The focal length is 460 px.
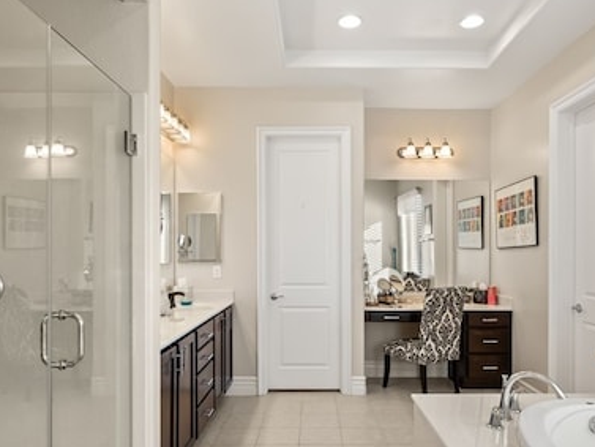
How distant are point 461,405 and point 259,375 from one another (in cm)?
230

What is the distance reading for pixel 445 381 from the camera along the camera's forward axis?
418cm

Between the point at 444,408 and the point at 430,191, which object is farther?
the point at 430,191

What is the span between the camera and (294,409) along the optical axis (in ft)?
11.5

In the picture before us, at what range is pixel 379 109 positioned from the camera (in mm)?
4531

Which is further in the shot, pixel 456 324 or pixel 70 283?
pixel 456 324

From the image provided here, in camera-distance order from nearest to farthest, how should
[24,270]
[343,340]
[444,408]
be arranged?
1. [24,270]
2. [444,408]
3. [343,340]

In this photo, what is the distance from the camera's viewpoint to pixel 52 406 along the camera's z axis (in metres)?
1.54

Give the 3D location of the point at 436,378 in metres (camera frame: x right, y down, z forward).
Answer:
(1.35, 1.50, 4.28)

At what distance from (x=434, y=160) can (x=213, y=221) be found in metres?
2.20

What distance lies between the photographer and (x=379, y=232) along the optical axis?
441cm

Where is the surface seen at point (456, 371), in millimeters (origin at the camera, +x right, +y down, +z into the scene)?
(1378, 1281, 3810)

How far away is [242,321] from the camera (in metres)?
3.94

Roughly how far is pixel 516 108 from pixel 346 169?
1.57 meters

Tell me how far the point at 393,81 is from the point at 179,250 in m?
2.29

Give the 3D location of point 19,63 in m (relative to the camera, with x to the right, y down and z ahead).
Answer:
(-0.86, -0.49, 1.53)

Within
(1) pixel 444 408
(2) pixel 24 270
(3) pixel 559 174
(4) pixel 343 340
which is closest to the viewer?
(2) pixel 24 270

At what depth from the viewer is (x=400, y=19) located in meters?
3.15

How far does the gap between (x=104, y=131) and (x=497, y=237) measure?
11.5ft

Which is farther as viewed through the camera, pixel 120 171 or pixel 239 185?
pixel 239 185

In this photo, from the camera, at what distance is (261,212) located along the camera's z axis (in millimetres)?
3987

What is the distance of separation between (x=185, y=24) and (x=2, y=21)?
5.43ft

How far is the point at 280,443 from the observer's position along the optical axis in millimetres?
2878
